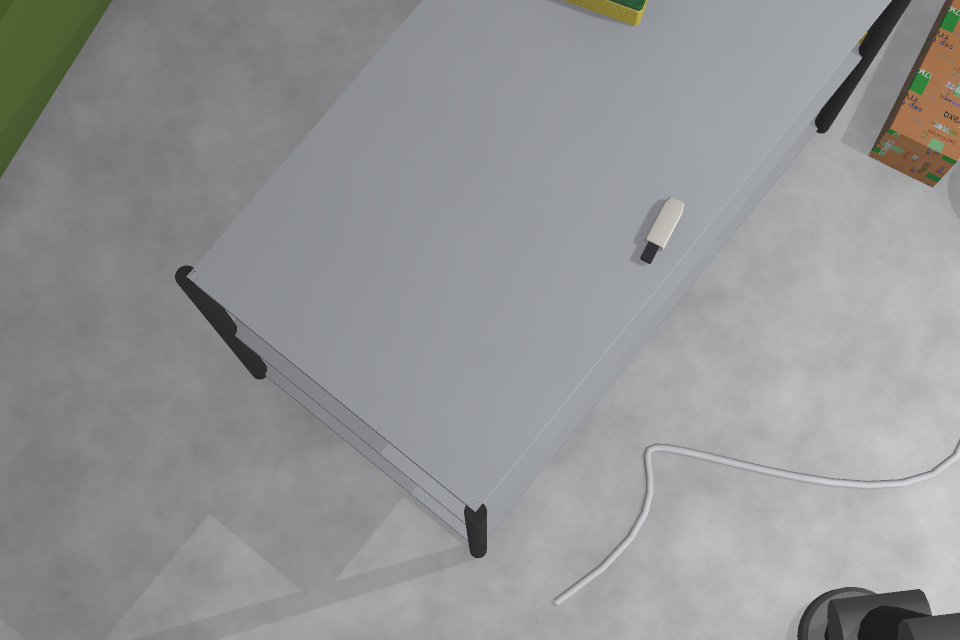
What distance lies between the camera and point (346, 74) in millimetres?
1736

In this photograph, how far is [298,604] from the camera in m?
1.66

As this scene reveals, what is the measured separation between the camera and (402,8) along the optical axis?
1.75 meters

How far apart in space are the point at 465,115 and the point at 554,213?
8.9 centimetres

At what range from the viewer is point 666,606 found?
1655 millimetres

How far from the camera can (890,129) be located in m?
1.63

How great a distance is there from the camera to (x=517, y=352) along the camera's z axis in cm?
126.7

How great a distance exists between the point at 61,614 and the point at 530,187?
2.075 feet

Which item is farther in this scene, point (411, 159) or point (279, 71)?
point (279, 71)

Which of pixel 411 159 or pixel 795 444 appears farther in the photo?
pixel 795 444

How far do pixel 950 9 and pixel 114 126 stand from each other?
0.73 metres

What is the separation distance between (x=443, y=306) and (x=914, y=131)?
1.793 ft

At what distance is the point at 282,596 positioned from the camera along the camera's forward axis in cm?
165.7

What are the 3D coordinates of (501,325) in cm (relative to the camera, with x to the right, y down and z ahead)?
(1.4, 0.4, 127.0)

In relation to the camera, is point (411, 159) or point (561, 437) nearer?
point (411, 159)

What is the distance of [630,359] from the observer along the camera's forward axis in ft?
5.51

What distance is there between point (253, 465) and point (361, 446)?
9.5 centimetres

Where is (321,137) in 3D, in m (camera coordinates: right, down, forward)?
(-0.105, -0.121, 1.292)

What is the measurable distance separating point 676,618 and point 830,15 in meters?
0.58

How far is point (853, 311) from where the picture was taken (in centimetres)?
169.8

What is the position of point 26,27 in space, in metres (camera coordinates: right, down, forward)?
(-0.371, -0.239, 1.598)
